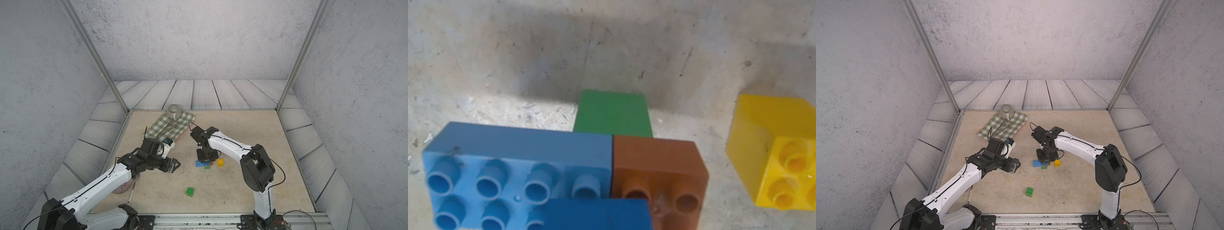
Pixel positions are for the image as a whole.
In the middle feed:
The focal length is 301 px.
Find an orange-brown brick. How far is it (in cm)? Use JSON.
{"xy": [660, 171], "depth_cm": 10.2}
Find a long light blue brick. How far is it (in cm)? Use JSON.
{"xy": [501, 171], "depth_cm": 10.1}
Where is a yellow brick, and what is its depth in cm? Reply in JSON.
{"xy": [791, 152], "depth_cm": 11.5}
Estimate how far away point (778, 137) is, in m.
0.116
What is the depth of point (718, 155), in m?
0.163
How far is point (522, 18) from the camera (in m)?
0.142
